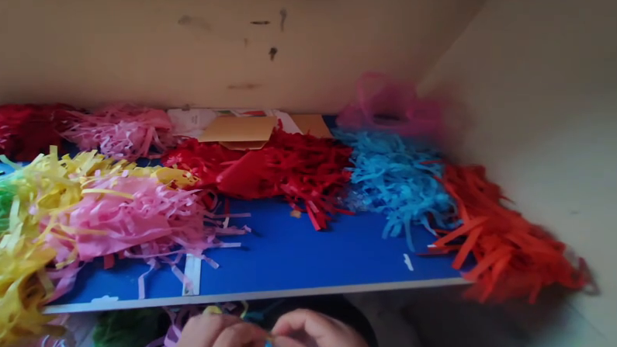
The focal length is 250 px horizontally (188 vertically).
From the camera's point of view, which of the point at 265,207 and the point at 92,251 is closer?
the point at 92,251

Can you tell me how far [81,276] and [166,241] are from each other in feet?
0.41

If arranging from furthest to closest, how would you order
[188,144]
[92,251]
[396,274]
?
[188,144] > [396,274] > [92,251]

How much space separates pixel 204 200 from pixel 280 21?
51.8cm

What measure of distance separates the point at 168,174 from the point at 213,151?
0.393 ft

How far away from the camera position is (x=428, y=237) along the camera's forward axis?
49.5 centimetres

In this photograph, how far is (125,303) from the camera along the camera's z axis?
28.2cm

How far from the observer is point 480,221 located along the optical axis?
1.652ft

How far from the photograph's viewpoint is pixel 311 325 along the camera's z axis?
24.1cm

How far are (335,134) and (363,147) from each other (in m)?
0.11

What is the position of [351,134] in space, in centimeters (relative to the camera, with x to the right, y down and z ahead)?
(9.7, -12.4, 62.3)

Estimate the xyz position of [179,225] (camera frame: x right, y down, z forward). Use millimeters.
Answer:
(-203, 112, 358)

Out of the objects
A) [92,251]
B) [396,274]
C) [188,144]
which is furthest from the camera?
[188,144]

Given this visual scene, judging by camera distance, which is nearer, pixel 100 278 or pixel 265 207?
pixel 100 278

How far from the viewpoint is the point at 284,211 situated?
1.489 ft

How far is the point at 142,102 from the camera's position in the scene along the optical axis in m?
0.57

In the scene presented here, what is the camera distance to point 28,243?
260 mm

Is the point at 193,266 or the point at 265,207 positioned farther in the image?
the point at 265,207

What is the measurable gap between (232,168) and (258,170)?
5.4 cm

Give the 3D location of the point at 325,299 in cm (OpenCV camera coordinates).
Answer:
(2.3, 28.1, 44.5)

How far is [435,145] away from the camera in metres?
0.71

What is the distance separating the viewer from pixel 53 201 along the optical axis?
295 mm

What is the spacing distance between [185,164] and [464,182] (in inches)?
22.51
